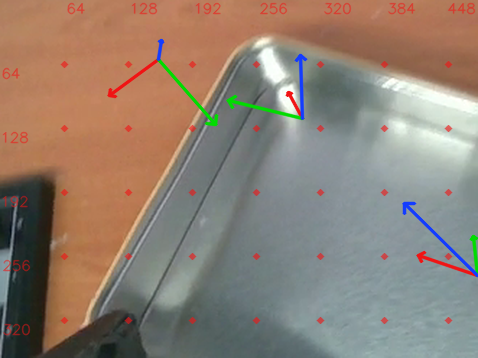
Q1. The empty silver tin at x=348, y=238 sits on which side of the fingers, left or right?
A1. right

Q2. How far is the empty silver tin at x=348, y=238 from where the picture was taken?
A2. 12.2 in

